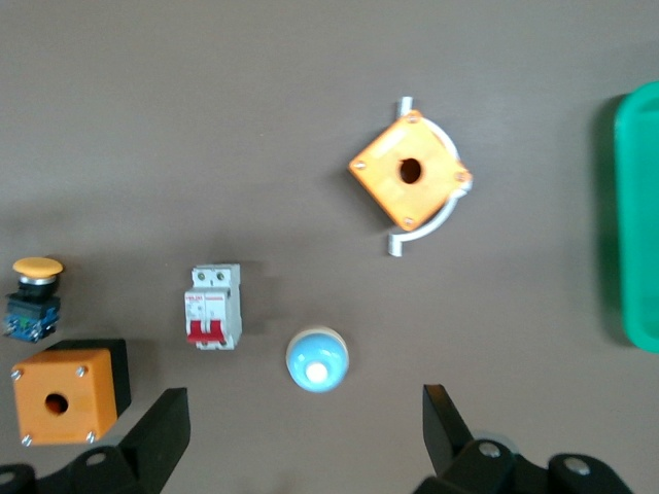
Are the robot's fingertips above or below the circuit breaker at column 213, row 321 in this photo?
below

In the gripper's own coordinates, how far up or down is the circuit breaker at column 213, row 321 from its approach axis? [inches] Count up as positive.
-1

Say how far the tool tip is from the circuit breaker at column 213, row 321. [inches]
8

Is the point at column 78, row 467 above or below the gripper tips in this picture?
below

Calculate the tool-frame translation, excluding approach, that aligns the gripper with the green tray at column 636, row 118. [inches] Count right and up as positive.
+12, +6

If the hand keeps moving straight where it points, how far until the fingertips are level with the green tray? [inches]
10

